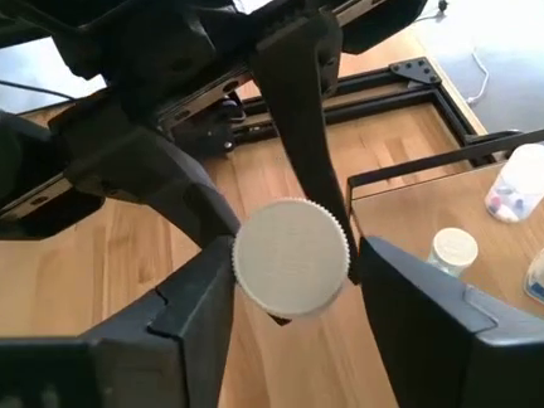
<question>What would you say the width of the white cap at [291, 248] is? No need to be exact.</question>
<answer>Roughly 1 in.</answer>
<question>what is distance of the white cap at [291, 248] to the camera
No need to be exact.</question>
<answer>Roughly 4 in.</answer>
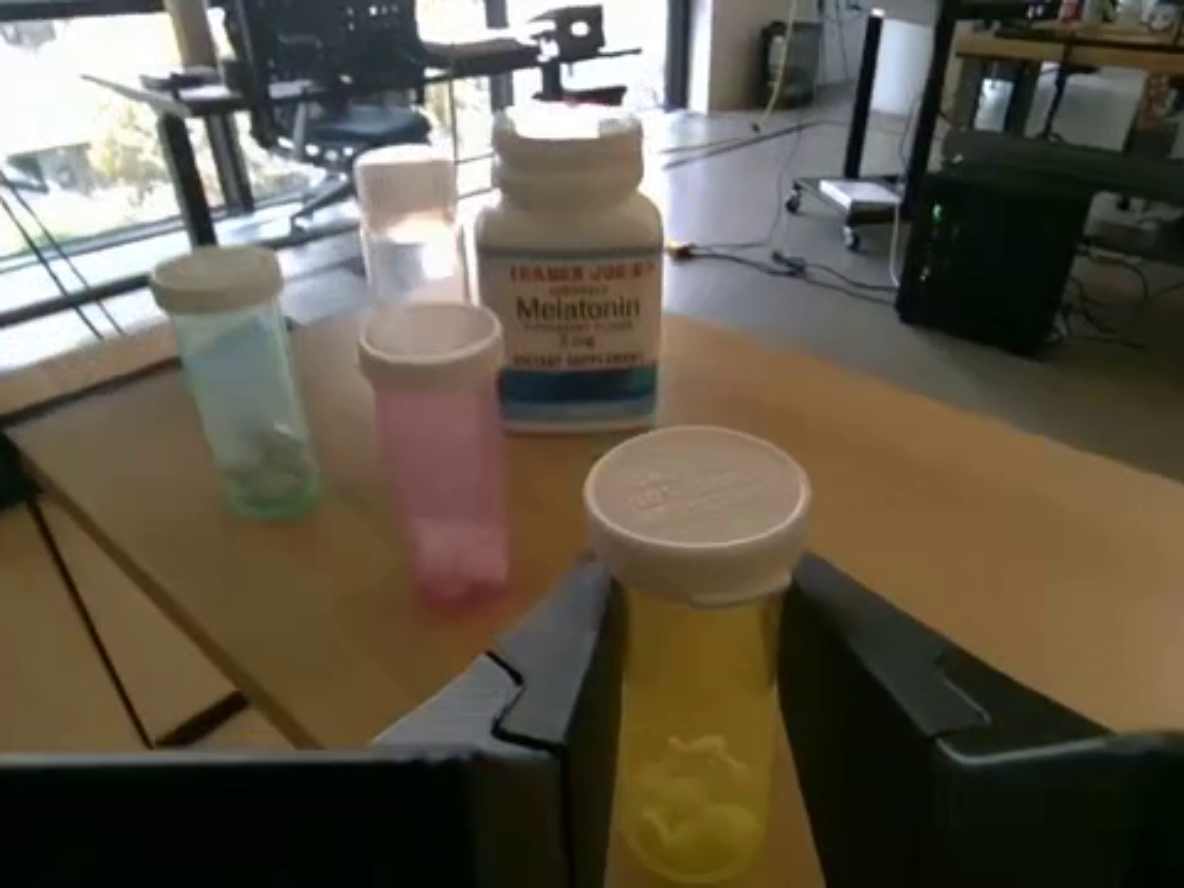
<question>What would you say the width of the pink bottle at [430, 353] is? No need to be exact.</question>
<answer>Roughly 1 in.</answer>
<question>what is distance of the pink bottle at [430, 353] to the camera
No need to be exact.</question>
<answer>Roughly 5 in.</answer>
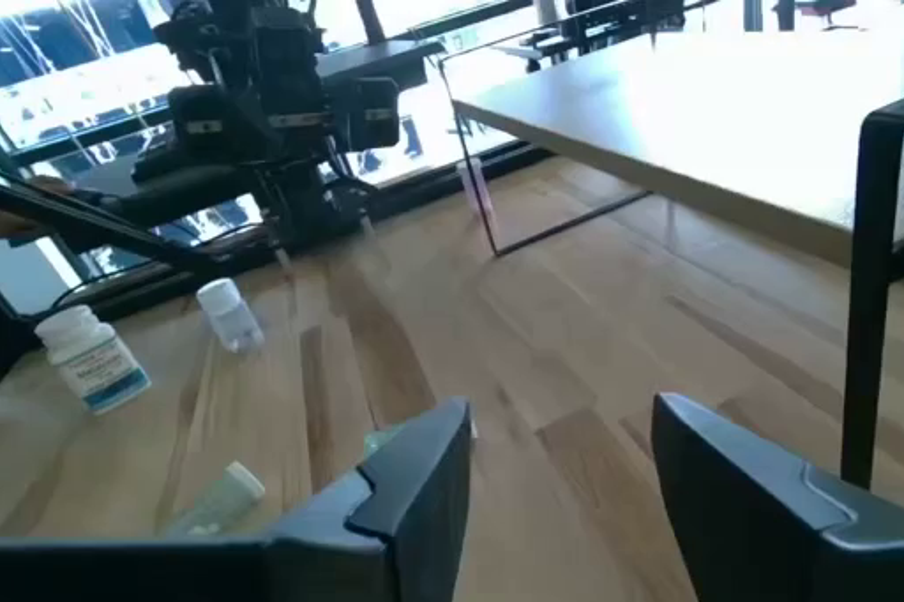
<question>what is distance of the white bottle at [103, 373] to the camera
No need to be exact.</question>
<answer>Roughly 18 in.</answer>
